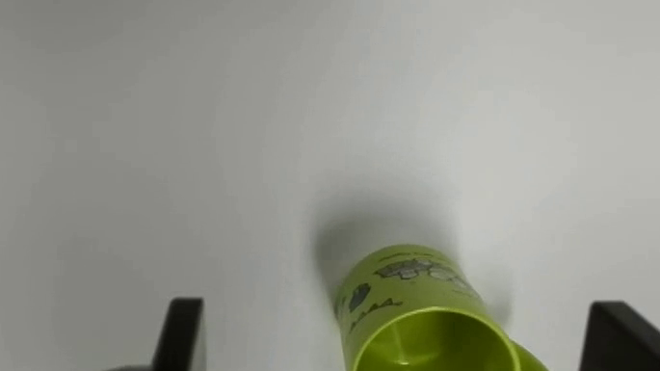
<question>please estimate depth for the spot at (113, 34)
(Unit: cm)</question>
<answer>It's 39.0 cm away.</answer>
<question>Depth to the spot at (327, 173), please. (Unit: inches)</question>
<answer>Approximately 16.5 in.</answer>
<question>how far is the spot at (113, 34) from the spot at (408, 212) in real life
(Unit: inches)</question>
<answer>Looks like 7.8 in.</answer>
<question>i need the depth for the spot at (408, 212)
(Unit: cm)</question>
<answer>Looks like 43.1 cm.</answer>
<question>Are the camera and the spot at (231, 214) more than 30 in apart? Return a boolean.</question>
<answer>False</answer>
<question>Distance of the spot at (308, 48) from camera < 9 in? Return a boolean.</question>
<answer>False</answer>
